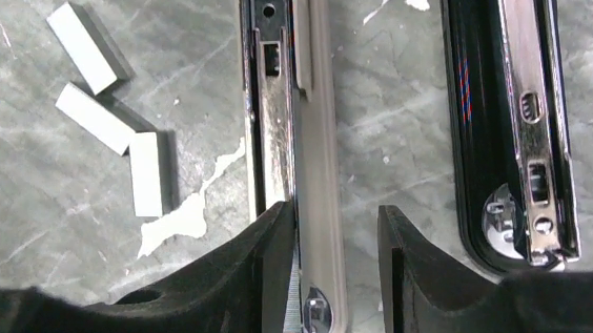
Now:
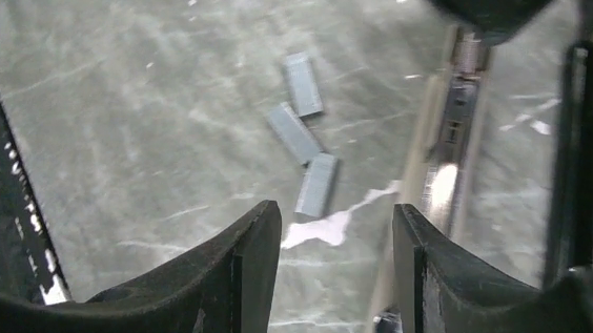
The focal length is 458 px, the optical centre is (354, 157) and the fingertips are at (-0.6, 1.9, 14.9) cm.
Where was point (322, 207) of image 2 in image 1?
[164, 197]
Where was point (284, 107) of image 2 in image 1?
[71, 88]
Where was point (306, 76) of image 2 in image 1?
[82, 35]
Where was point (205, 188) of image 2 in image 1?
[34, 212]
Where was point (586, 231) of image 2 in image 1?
[497, 139]
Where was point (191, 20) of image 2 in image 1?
out of view
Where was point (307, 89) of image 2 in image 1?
[92, 54]
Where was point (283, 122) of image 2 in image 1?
[79, 107]
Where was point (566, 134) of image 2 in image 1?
[450, 3]
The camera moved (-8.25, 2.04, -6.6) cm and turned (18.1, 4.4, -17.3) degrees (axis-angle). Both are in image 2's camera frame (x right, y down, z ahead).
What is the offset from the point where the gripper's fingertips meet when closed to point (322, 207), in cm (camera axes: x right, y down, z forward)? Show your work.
Match in image 1: (164, 197)
Lens distortion: small
Corrected for the turn = (164, 197) rotated by (-18.1, -4.4, 17.3) degrees = (82, 282)
Parallax in x = 82 − 322 = -240 px
Pixels from centre = 82 − 354 = -272 px
Depth = (focal length × move right − pixels from centre × move ahead) / parallax = (458 × (-8.25) − (-272) × (-6.6)) / (-240) = (-3778.5 − 1795.2) / (-240) = -5573.7 / (-240) = 23.2 cm
Right of the camera = (x − centre x) × depth / focal length = (322 − 354) × 23.2 / 458 = -1.6 cm
Down from the camera = (y − centre y) × depth / focal length = (207 − 157) × 23.2 / 458 = 2.5 cm
From the fingertips = (right, down, depth) − fingertips = (-1.6, 2.5, 23.2) − (-0.6, 1.9, 14.9) = (-1.0, 0.6, 8.3) cm
Between the fingers? no
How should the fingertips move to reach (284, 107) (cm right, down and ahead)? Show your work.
Match in image 1: (71, 88)
Lens distortion: small
Corrected for the turn = (71, 88) rotated by (-18.1, -4.4, 17.3) degrees = (42, 143)
Parallax in x = 42 − 284 = -242 px
Pixels from centre = 42 − 354 = -312 px
Depth = (focal length × move right − pixels from centre × move ahead) / parallax = (458 × (-8.25) − (-312) × (-6.6)) / (-242) = (-3778.5 − 2059.2) / (-242) = -5837.7 / (-242) = 24.1 cm
Right of the camera = (x − centre x) × depth / focal length = (284 − 354) × 24.1 / 458 = -3.7 cm
Down from the camera = (y − centre y) × depth / focal length = (107 − 157) × 24.1 / 458 = -2.6 cm
From the fingertips = (right, down, depth) − fingertips = (-3.7, -2.6, 24.1) − (-0.6, 1.9, 14.9) = (-3.1, -4.5, 9.2) cm
Between the fingers? no
